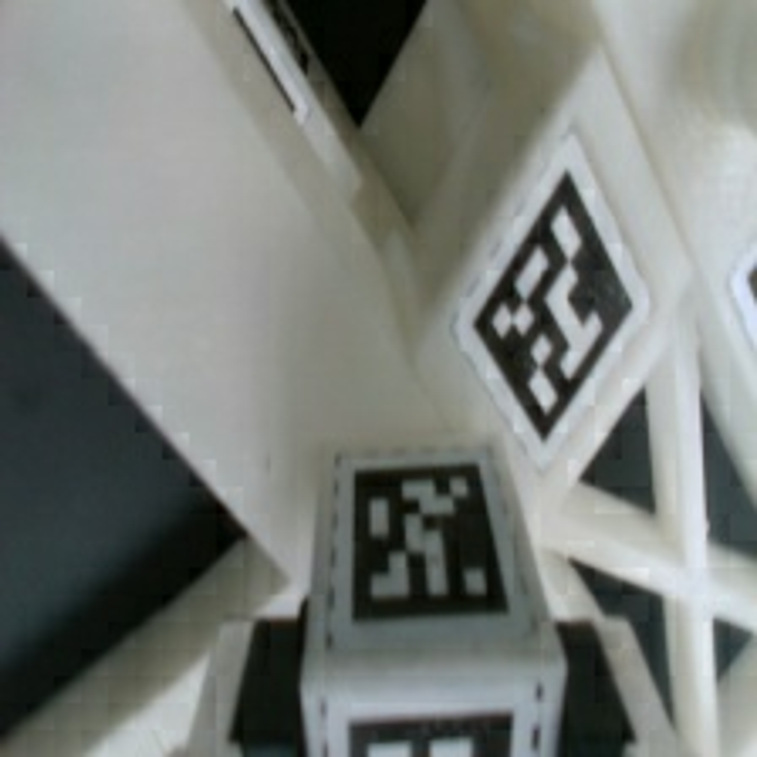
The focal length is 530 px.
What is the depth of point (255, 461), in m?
0.087
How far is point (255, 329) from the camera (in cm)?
8.2
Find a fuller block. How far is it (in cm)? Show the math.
Position in the image: (430, 630)
Endpoints: (312, 603), (542, 603)
Span in the image = 542 − 312 = 230 px
Actual span ≈ 2.8 cm
Distance = focal length × actual span / span in the image = 530 × 2.8 / 230 = 6.5 cm
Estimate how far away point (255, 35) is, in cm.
13.6
